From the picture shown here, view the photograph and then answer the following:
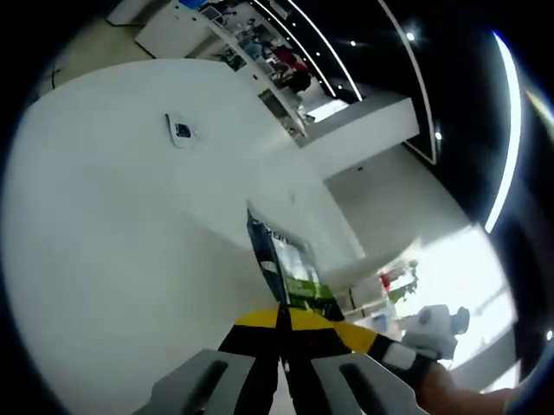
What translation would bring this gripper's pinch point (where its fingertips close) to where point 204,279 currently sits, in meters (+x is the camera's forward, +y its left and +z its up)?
(0.016, 0.066, 0.005)

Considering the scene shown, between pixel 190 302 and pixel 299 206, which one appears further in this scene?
pixel 299 206

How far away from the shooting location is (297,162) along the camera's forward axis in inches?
26.54

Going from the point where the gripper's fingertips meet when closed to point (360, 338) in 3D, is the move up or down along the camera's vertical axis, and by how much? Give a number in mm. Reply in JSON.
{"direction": "down", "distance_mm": 53}

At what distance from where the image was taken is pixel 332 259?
50.9 cm

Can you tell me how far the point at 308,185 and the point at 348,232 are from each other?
0.632 metres

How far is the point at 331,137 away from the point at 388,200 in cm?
135.3

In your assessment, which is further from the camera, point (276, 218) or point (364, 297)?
point (276, 218)

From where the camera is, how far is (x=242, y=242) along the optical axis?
0.208 meters

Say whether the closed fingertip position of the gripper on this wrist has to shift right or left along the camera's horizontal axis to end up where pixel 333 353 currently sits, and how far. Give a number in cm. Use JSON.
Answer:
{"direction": "right", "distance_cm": 2.3}

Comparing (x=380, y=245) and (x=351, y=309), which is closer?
(x=351, y=309)

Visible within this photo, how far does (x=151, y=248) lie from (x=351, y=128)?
273.1cm

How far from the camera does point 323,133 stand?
7.763 feet

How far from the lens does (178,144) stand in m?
0.172

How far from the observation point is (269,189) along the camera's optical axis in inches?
13.34

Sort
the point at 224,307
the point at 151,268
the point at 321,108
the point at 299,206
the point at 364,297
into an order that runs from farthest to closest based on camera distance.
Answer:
the point at 321,108, the point at 299,206, the point at 364,297, the point at 224,307, the point at 151,268

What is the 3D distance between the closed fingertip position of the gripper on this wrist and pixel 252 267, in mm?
83

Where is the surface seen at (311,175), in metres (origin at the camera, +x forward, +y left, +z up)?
(0.802, -0.116, 0.225)

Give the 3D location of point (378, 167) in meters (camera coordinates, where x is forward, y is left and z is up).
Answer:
(3.021, -1.764, 1.108)

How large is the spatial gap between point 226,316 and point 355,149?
283.5cm

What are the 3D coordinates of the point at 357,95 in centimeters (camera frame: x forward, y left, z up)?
(374.0, -193.3, 352.2)

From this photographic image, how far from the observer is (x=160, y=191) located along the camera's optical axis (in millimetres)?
133

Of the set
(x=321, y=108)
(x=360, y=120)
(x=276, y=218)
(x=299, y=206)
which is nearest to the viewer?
(x=276, y=218)

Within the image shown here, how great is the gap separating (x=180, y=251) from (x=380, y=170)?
3.550 m

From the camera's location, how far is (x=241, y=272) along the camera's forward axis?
182 mm

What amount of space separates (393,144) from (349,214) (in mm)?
1411

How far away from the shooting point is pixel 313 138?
243.2 centimetres
